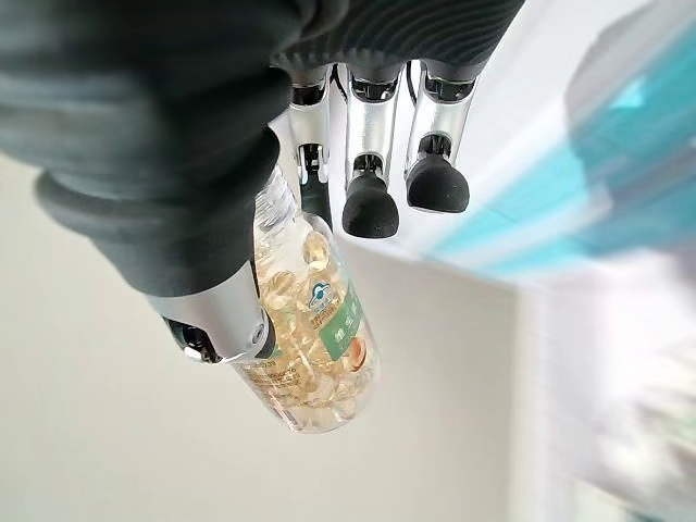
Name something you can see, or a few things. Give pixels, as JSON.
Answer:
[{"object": "bottle", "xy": [310, 338]}]

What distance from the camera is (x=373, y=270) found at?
1.660 ft
